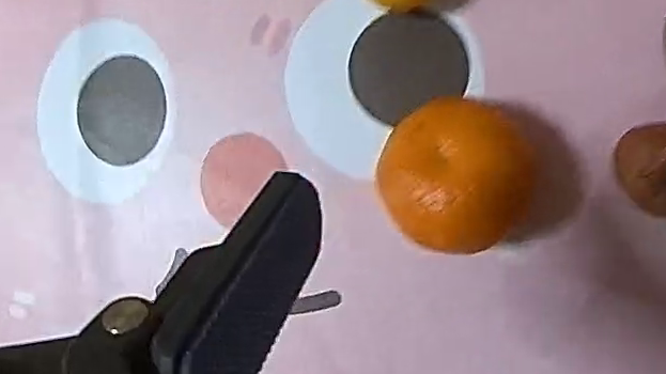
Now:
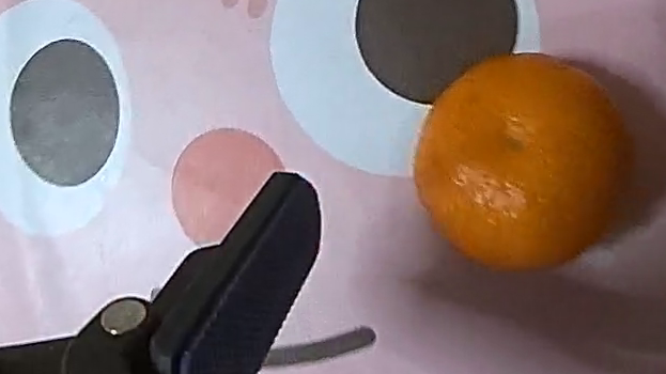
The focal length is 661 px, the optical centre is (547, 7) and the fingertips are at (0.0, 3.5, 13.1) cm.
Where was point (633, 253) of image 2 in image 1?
[539, 253]
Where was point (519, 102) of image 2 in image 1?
[452, 132]
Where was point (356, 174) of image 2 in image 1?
[341, 176]
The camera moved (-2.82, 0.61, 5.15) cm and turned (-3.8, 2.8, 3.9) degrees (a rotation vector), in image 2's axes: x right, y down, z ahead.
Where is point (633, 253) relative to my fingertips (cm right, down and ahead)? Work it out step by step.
Match in image 1: (539, 253)
Lens distortion: large, but it mostly cancels out here
Corrected for the turn = (539, 253) rotated by (3.8, -2.8, -3.9) degrees = (522, 206)
Shift in x = 522 - 633 = -111 px
Pixels from centre = 522 - 547 = -25 px
Depth = (focal length · move right - pixels from centre · move ahead) / shift = (661 · (-2.82) - (-25) · 5.15) / (-111) = (-1864.02 - (-128.75)) / (-111) = -1735.27 / (-111) = 15.6 cm
Right of the camera ≈ 2.1 cm
Down from the camera ≈ 6.2 cm
From the fingertips = (right, down, depth) - fingertips = (2.1, 6.2, 15.6) - (0.0, 3.5, 13.1) = (2.1, 2.7, 2.5) cm
If I closed now, would that point be between the fingertips? no
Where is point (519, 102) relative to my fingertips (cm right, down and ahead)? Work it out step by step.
Match in image 1: (452, 132)
Lens distortion: small
Corrected for the turn = (452, 132) rotated by (3.8, -2.8, -3.9) degrees = (427, 95)
Shift in x = 427 - 519 = -92 px
Pixels from centre = 427 - 547 = -120 px
Depth = (focal length · move right - pixels from centre · move ahead) / shift = (661 · (-2.82) - (-120) · 5.15) / (-92) = (-1864.02 - (-618)) / (-92) = -1246.02 / (-92) = 13.5 cm
Right of the camera = (x - centre x) · depth / focal length = (519 - 547) · 13.5 / 661 = -0.6 cm
Down from the camera = (y - centre y) · depth / focal length = (102 - 7) · 13.5 / 661 = 1.9 cm
From the fingertips = (right, down, depth) - fingertips = (-0.6, 1.9, 13.5) - (0.0, 3.5, 13.1) = (-0.6, -1.6, 0.4) cm
If I closed now, would that point be between the fingertips? maybe
